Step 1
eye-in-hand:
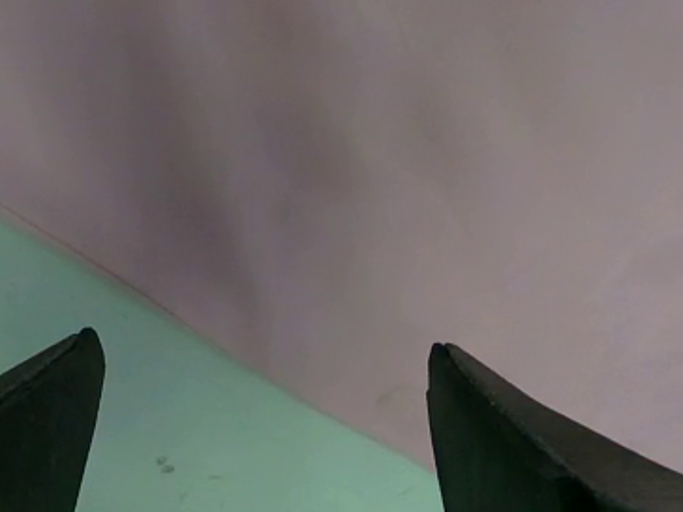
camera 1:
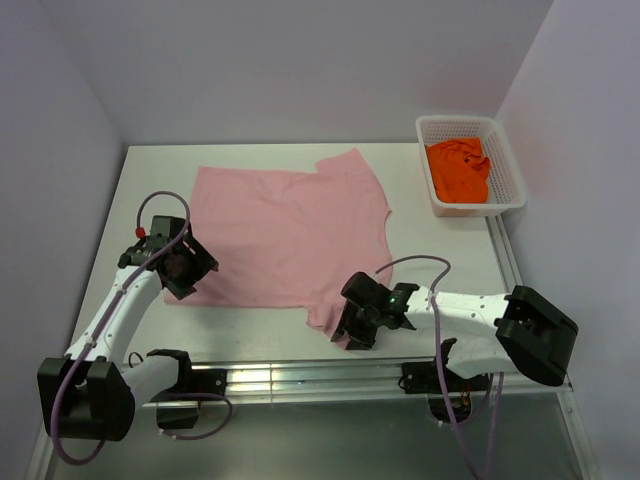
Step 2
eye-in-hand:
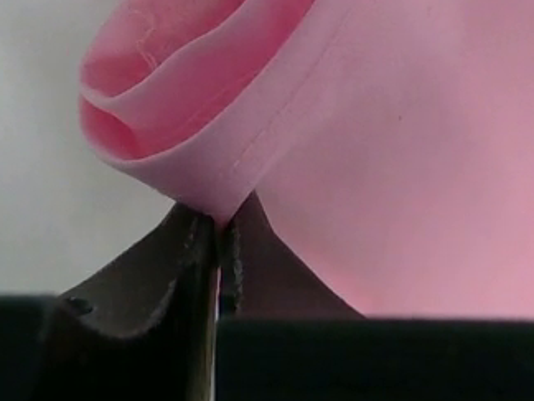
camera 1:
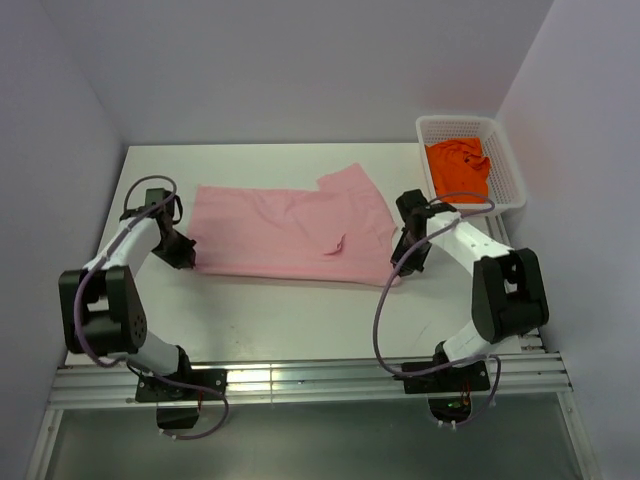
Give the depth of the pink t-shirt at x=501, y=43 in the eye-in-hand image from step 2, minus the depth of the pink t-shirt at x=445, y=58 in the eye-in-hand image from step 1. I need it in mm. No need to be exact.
-31 mm.

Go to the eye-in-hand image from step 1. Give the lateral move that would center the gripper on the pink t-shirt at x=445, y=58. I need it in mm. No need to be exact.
Right: 50 mm.

